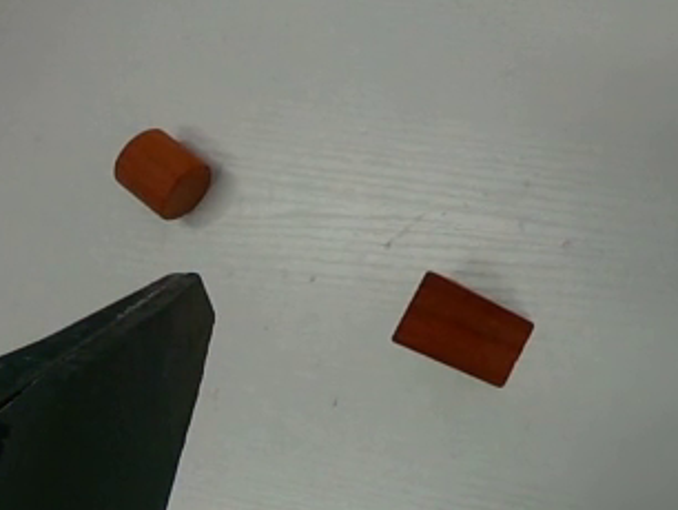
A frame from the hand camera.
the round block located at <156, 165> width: 3.7 centimeters
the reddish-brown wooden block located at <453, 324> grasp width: 2.9 centimeters
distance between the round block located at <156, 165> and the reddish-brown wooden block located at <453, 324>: 14.0 centimeters
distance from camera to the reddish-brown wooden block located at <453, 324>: 33.1 centimeters
